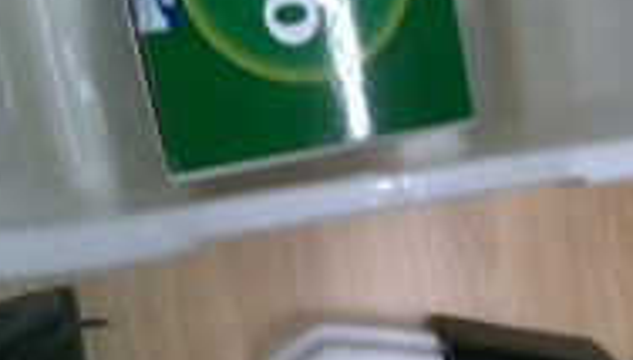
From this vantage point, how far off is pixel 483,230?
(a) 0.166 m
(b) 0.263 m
(b) 0.263 m
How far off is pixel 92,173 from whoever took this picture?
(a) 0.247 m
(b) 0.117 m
(a) 0.247 m
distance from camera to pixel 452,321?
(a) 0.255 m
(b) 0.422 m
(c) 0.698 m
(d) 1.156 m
(a) 0.255 m
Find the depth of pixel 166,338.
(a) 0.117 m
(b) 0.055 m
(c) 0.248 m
(c) 0.248 m
